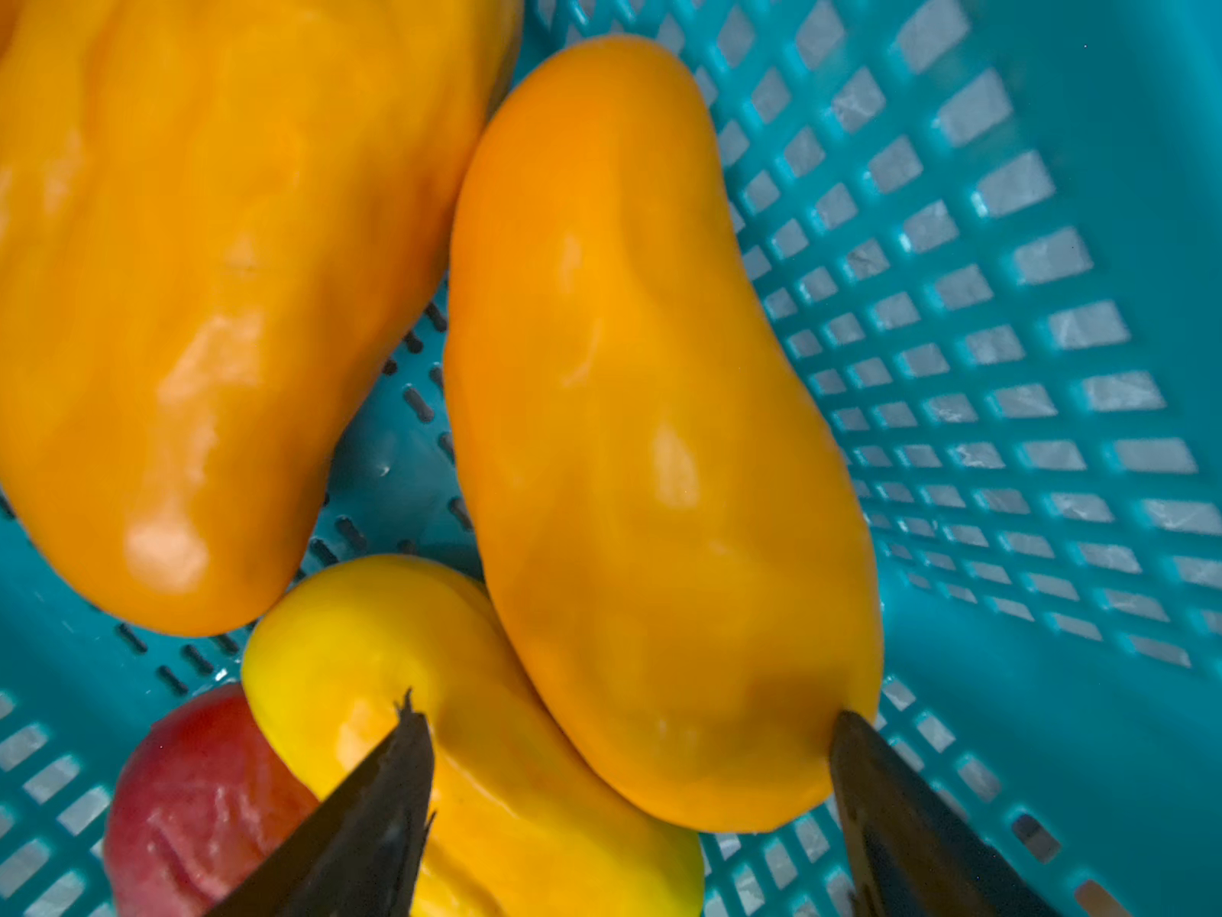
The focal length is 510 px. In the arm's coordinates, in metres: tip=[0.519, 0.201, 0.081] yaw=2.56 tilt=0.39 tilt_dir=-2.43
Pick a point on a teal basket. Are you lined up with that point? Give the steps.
Teal basket: at (1057, 215)
Spot straight below the gripper: (635, 741)
Offset right in the image ≈ 0.050 m
Offset up in the image ≈ 0.082 m
Image right, in the arm's axes = (cos(yaw), sin(yaw)) = (cos(2.56), sin(2.56)) = (-0.836, 0.549)
Image up, in the arm's axes = (-sin(yaw), cos(yaw)) = (-0.549, -0.836)
Move = offset right · image right + offset up · image up = 0.050 · (-0.836, 0.549) + 0.082 · (-0.549, -0.836) = (-0.087, -0.041) m
New position = tip + move = (0.519, 0.201) + (-0.087, -0.041) = (0.432, 0.160) m
Length of the move = √((-0.087)² + (-0.041)²) = 0.096 m
Lined up (within 0.02 m)? 0.096 ≥ 0.02, so no
